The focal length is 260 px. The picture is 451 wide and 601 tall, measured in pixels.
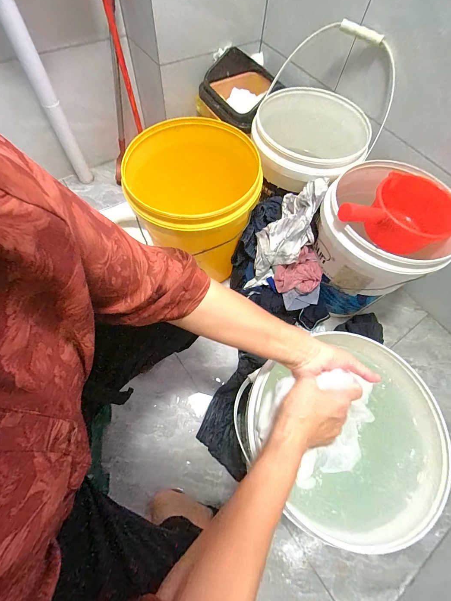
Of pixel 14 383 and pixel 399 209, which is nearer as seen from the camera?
pixel 14 383

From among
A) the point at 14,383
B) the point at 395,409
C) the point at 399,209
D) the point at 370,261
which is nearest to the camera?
the point at 14,383

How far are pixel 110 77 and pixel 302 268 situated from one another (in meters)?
0.83

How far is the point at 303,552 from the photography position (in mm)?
587

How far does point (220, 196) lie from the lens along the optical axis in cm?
76.2

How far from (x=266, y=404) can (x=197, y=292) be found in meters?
0.19

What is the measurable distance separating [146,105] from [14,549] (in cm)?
112.8

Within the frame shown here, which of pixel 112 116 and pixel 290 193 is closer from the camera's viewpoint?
pixel 290 193

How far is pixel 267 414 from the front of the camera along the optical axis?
0.37 m

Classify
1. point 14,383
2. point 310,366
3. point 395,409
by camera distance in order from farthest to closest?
point 395,409
point 310,366
point 14,383

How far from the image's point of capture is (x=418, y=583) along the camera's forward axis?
56.3cm

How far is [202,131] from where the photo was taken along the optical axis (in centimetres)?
65.8

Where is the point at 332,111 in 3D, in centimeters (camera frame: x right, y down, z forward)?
(29.3, -51.8, 70.5)

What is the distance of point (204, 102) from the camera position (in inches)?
31.19

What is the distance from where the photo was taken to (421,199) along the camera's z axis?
593mm

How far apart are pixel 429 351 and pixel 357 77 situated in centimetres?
80.0

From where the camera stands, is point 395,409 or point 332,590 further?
point 332,590

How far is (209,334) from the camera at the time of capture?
346 mm

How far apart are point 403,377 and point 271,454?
1.026 ft

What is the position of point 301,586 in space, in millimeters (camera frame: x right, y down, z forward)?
(161, 601, 561)

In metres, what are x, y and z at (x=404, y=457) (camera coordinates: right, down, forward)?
(0.282, 0.245, 0.412)

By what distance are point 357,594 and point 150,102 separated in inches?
55.97

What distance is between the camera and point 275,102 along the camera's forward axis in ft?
2.33
